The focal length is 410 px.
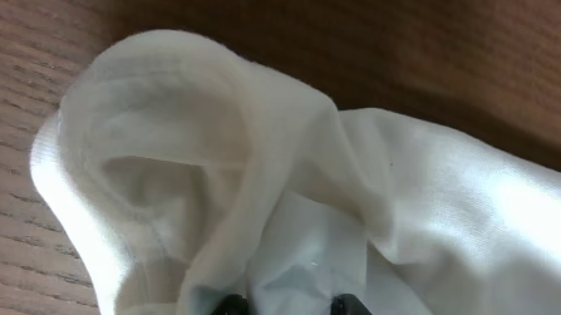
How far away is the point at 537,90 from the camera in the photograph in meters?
0.112

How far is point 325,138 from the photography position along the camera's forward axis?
10.1 cm

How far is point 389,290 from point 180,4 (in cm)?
9.5

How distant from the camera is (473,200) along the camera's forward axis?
4.42 inches

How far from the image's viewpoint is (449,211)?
4.41 inches

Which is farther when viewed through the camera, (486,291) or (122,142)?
(486,291)

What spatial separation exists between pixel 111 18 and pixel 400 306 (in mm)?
110

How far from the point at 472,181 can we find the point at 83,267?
109 mm

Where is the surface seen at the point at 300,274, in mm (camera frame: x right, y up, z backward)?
(5, -30, -103)

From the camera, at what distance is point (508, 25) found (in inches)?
4.14

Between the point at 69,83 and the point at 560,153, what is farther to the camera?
the point at 560,153

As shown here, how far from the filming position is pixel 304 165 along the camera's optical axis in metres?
0.103

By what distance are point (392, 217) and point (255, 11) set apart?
6.3 centimetres

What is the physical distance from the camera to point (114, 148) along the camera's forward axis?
9.6 cm

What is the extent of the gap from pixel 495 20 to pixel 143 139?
93 mm

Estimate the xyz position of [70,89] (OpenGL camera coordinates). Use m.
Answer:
(-0.048, 0.015, -0.094)

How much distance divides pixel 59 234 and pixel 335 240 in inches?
2.85

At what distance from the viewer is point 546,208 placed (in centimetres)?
11.7

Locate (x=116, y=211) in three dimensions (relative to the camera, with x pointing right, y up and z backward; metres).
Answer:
(-0.040, -0.013, -0.100)

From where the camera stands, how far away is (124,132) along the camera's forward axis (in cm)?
9.5
